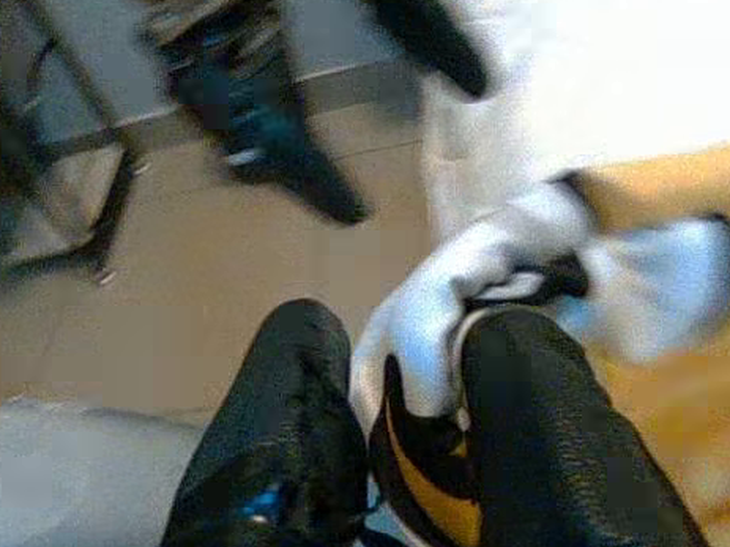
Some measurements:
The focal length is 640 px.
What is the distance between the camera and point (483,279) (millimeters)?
89 millimeters
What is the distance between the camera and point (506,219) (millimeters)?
94 millimeters
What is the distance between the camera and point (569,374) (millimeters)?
73 millimeters
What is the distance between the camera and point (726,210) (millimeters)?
100 millimeters
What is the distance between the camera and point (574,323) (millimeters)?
96 millimeters
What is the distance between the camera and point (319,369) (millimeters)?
77 millimeters
